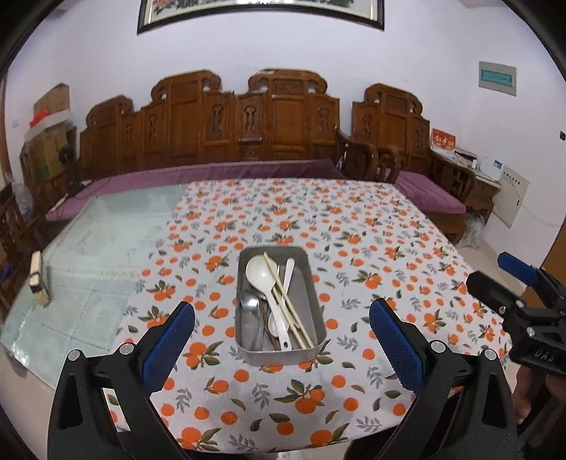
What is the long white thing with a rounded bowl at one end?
It is a white spoon or ladle.
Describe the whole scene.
A table with a fruit-patterned cover stands in a white-walled room, with a tray of utensils on it. Carved wooden seats with purple cushions line the far side. Black gripper parts reach in from the bottom and right edges.
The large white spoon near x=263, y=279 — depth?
The depth is 36.4 centimetres.
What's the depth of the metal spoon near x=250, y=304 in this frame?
Around 34.8 centimetres.
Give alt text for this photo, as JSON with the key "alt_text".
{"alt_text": "A grey tray of utensils on a table with an orange and leaf patterned cover, with carved wooden seating behind and black gripper parts in front."}
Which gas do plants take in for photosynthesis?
Carbon dioxide
